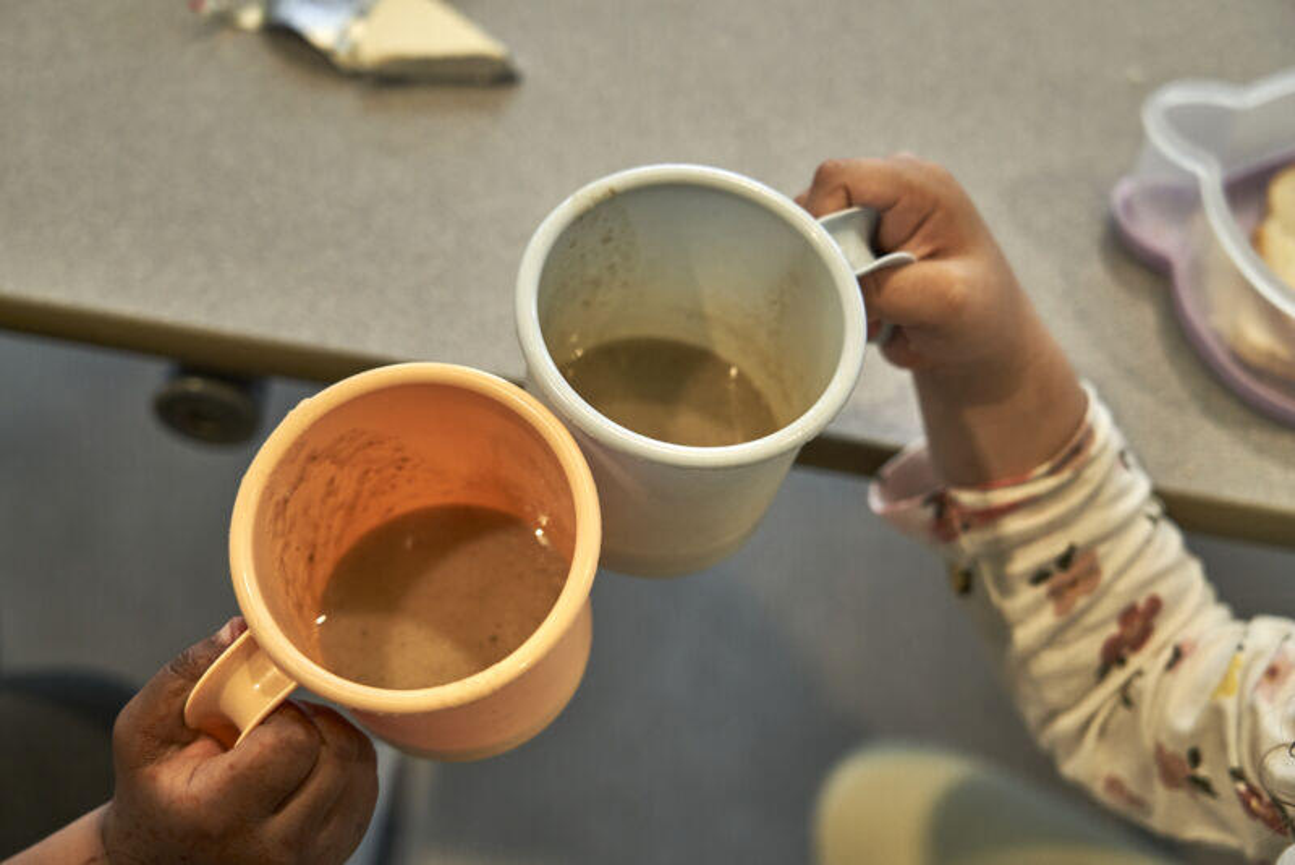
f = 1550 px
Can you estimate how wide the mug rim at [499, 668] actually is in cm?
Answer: 7.6
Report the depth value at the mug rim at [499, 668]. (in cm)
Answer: 31.0
